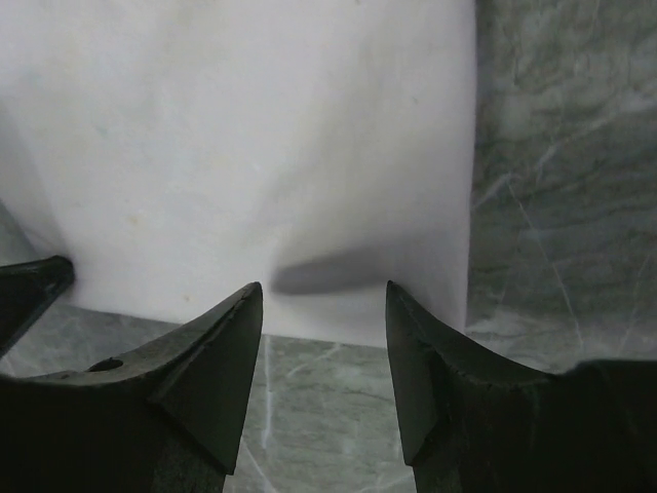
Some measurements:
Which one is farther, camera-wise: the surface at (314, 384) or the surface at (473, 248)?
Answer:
the surface at (314, 384)
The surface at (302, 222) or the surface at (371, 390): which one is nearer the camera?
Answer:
the surface at (302, 222)
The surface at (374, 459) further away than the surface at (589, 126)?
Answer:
yes
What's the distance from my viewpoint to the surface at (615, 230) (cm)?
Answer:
12.2 centimetres
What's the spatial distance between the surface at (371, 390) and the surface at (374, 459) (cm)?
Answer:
5.3 centimetres
